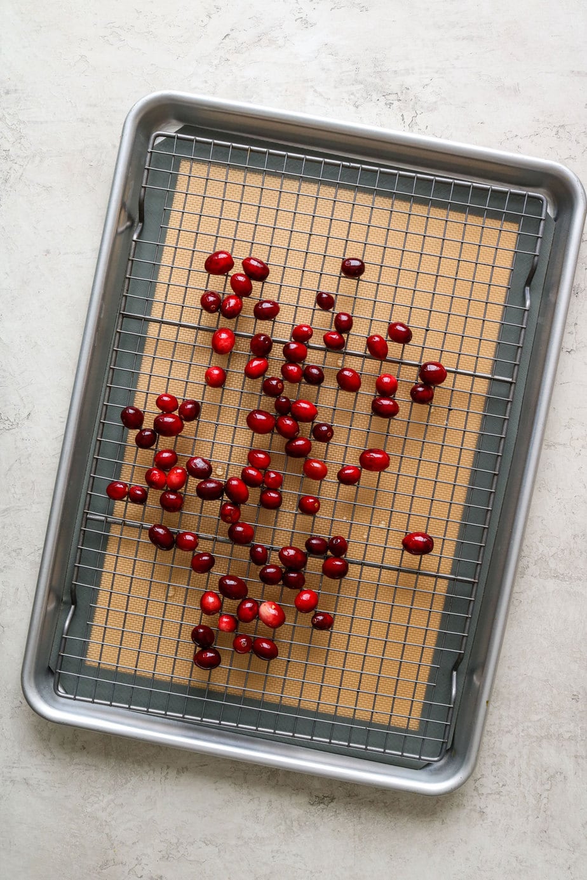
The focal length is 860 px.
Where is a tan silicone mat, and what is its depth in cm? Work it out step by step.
Pixel: (382, 507)
Endpoints: (272, 700), (356, 190)
Span in the image = √((356 - 272)² + (700 - 190)²) = 517 px
True span ≈ 37.1 cm
Depth = focal length × true span / span in the image = 860 × 37.1 / 517 = 61.7 cm
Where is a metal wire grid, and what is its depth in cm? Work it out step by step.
Pixel: (339, 447)
Endpoints: (277, 733), (330, 161)
Span in the image = √((330 - 277)² + (733 - 161)²) = 574 px
True span ≈ 41.4 cm
Depth = focal length × true span / span in the image = 860 × 41.4 / 574 = 62.0 cm
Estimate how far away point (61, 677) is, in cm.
62.7
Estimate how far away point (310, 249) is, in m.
0.616
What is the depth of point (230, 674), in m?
0.620
